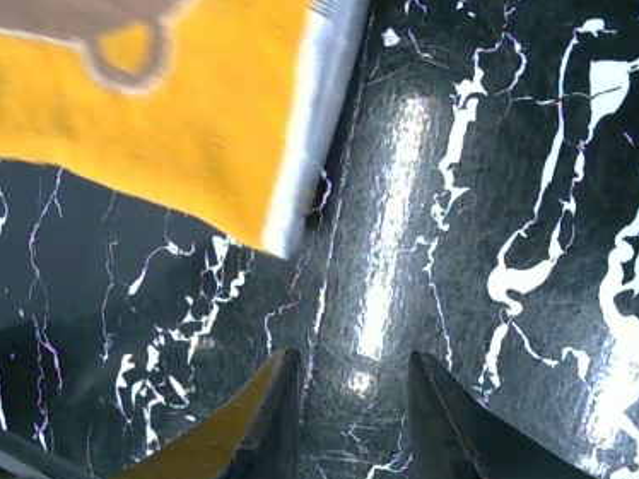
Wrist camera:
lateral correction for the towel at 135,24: Left 8.5 centimeters
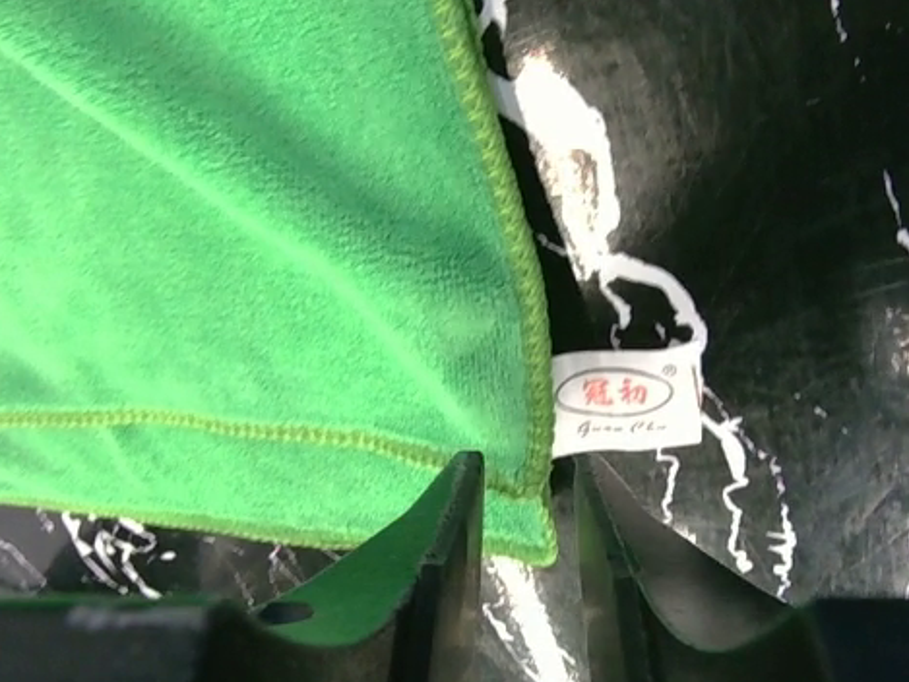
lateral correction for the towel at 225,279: Left 6.9 centimeters
